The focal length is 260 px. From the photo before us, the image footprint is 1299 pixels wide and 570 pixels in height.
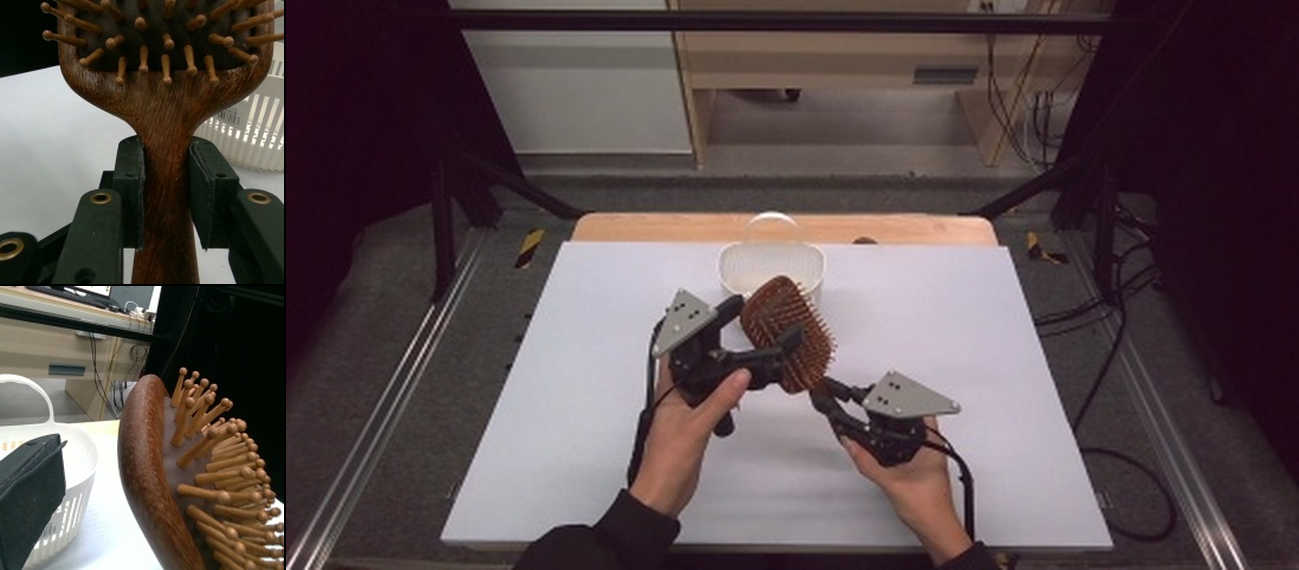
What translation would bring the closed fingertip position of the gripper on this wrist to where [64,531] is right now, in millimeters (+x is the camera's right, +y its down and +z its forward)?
(-91, 94, 141)

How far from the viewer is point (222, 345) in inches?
55.52

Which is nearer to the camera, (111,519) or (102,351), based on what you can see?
(111,519)

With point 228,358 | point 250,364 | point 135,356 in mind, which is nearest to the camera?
point 250,364

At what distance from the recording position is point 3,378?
0.251 m

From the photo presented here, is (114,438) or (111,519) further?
(114,438)

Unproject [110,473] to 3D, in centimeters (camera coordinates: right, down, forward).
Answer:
(-4.9, 7.3, 41.2)

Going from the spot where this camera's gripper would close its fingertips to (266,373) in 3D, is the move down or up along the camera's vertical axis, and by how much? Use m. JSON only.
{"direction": "up", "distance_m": 0.273}

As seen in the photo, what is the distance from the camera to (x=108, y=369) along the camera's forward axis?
163.8 cm

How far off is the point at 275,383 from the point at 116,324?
92.5 cm

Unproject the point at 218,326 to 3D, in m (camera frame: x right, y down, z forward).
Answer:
(0.423, -0.561, 1.398)

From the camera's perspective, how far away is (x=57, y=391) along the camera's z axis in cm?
206.1

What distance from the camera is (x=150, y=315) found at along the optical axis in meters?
1.641

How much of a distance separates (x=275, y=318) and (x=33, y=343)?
46.20 inches

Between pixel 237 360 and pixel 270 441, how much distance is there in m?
0.465

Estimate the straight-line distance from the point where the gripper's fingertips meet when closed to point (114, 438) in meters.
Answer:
0.403

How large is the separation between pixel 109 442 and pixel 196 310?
3.662 feet

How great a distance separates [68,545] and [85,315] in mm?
1323

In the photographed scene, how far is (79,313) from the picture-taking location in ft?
4.430

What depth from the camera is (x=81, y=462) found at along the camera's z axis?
1.041 ft

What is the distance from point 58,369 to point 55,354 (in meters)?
0.094

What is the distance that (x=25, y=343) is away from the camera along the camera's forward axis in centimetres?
130.4

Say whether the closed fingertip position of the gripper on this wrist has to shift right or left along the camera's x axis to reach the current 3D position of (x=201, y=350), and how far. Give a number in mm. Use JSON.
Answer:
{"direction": "right", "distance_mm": 325}

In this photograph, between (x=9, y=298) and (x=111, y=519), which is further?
(x=9, y=298)

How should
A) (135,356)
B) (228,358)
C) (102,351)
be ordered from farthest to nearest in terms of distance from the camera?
(135,356), (102,351), (228,358)

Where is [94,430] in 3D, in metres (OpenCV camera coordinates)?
(-0.097, 0.006, 0.530)

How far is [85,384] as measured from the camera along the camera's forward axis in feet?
6.062
